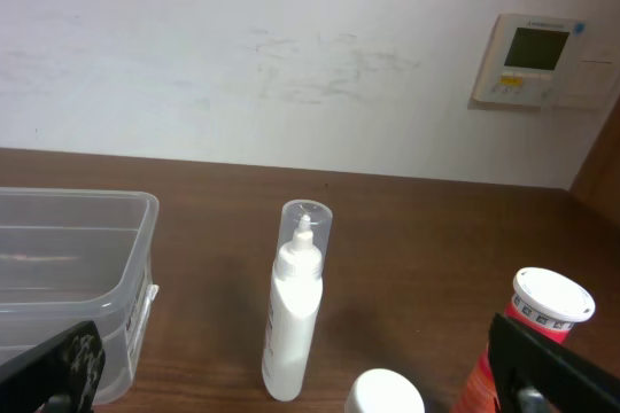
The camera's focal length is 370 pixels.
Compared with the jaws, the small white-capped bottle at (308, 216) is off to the right.
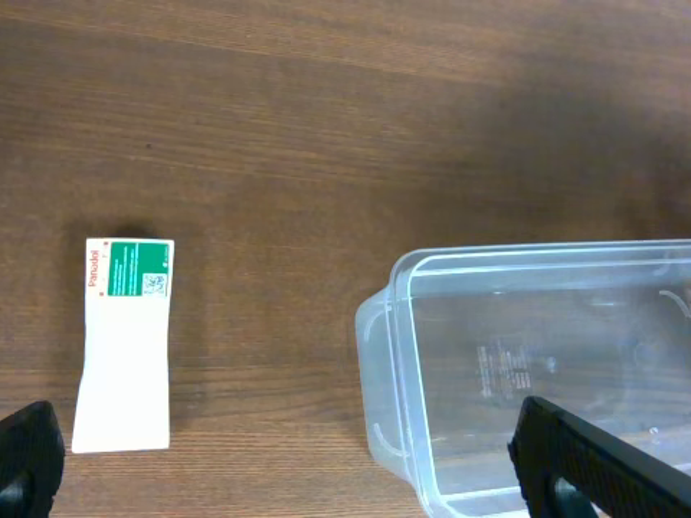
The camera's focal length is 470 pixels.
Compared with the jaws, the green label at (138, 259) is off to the left.
